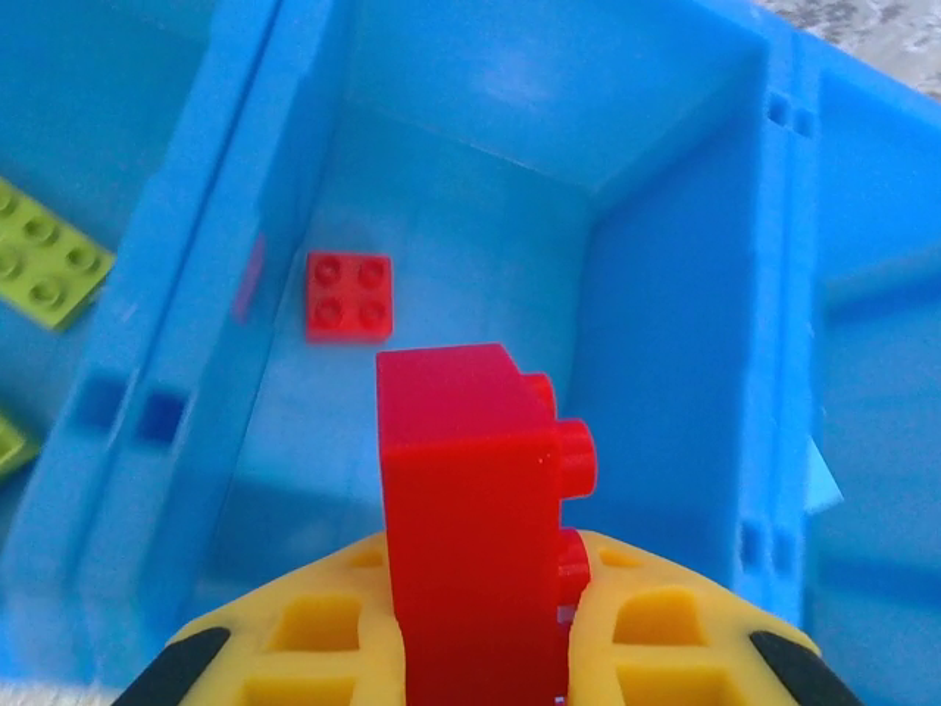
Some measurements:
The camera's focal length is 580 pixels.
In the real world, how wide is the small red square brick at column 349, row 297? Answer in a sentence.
That'd be about 3.3 cm.
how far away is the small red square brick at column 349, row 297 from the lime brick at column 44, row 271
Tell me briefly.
About 10.2 cm.
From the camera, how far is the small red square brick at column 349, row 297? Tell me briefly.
Around 21.8 cm.
